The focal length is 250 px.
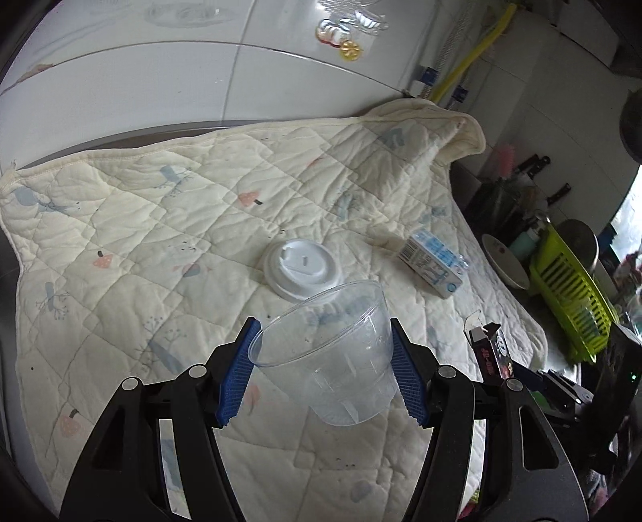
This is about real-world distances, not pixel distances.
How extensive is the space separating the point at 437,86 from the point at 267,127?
17.27 inches

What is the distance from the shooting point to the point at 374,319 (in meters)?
0.100

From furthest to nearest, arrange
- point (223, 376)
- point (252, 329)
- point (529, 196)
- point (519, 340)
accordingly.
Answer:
point (529, 196)
point (519, 340)
point (252, 329)
point (223, 376)

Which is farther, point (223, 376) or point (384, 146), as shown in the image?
point (384, 146)

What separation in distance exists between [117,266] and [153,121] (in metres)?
0.171

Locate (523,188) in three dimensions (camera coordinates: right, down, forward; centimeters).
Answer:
(71.1, -25.1, 63.8)

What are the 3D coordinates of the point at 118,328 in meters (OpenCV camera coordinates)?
(-0.188, 0.064, 0.164)

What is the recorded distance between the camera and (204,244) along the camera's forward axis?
26.8 centimetres

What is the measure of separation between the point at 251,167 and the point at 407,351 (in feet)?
1.001

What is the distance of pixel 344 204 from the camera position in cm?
38.8

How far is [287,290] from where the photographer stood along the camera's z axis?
258mm

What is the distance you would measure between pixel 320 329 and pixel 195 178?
24.9 cm

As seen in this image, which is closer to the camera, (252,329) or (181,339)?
(252,329)

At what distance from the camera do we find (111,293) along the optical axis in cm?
18.1

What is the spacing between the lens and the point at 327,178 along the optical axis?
0.376 metres

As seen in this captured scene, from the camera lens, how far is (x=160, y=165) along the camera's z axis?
21.7 centimetres

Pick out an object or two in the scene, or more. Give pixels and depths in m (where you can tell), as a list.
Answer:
- white cup lid [302, 268]: 0.273 m
- clear plastic cup [329, 357]
- tiled wall [200, 72]: 0.198 m
- cream quilted cloth [160, 225]: 0.253 m
- green dish rack [569, 289]

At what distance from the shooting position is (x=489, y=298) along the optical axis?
1.279ft
